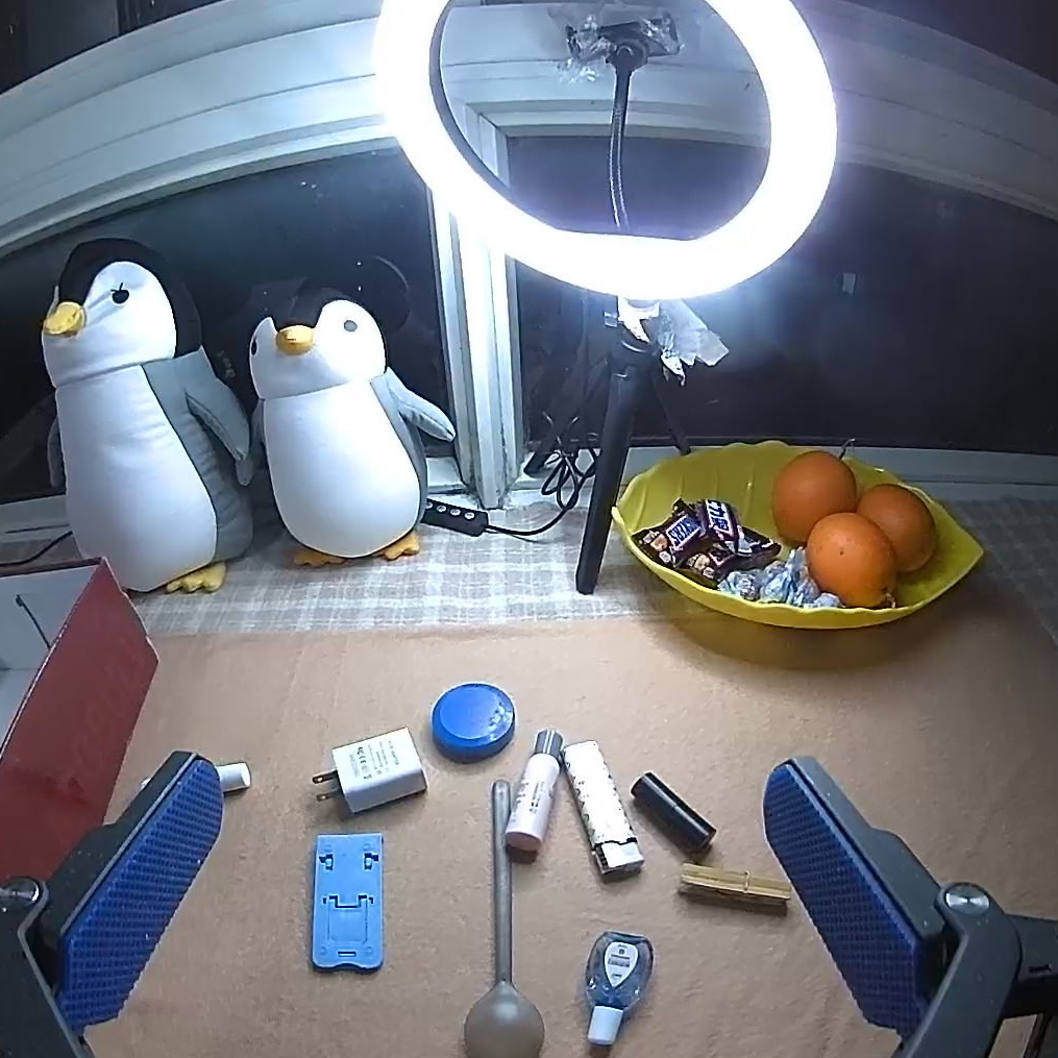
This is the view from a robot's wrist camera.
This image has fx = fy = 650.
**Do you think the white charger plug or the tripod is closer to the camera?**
white charger plug

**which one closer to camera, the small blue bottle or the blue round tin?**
small blue bottle

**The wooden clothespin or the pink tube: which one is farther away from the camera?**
pink tube

